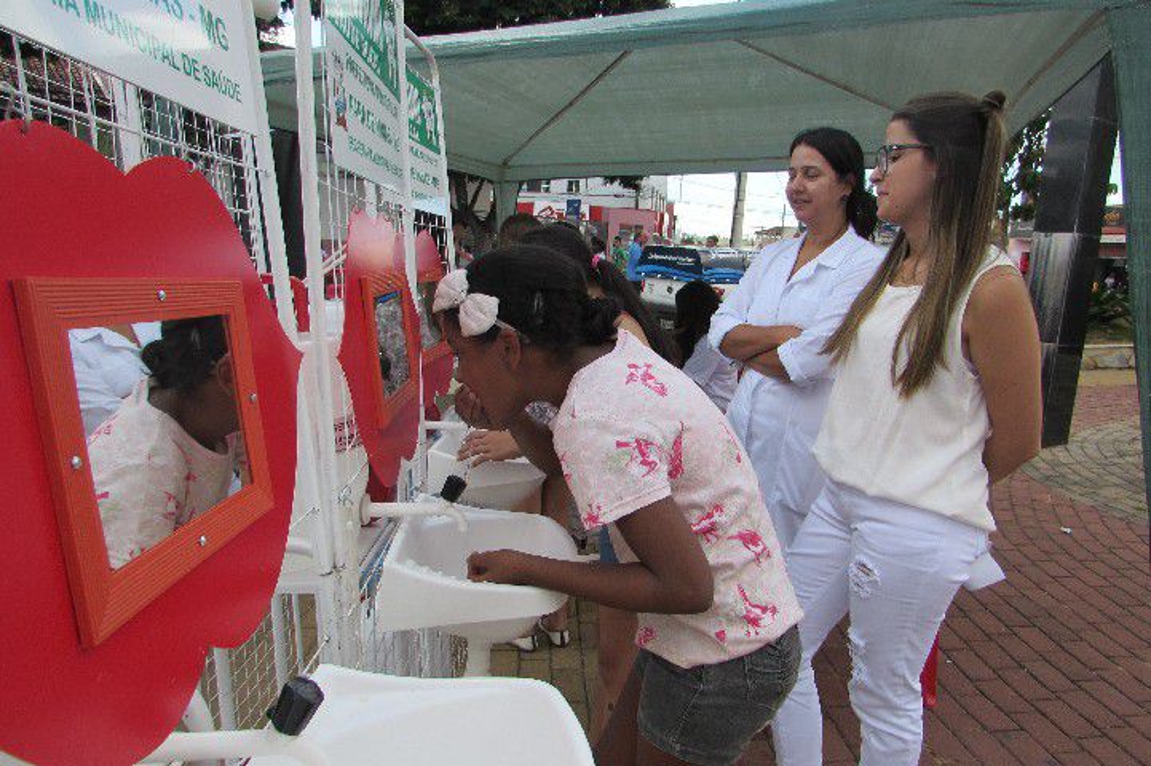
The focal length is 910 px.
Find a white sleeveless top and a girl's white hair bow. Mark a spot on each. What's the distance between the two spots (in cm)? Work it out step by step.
White sleeveless top: at (913, 425), depth ~ 169.0 cm
Girl's white hair bow: at (466, 304), depth ~ 134.0 cm
Difference in the image plane ~ 81.1 cm
Depth difference = 169.0 - 134.0 = 35.0 cm
Straight-line distance = sqrt(difference in the image plane**2 + depth difference**2) = sqrt(81.1**2 + 35.0**2) = 88.3 cm
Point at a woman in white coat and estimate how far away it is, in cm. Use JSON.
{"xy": [798, 319], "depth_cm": 227.3}
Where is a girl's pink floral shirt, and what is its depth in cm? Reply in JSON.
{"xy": [693, 468], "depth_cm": 136.6}
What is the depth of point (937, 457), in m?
1.666
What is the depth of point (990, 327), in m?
1.585
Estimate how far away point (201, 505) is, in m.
0.963
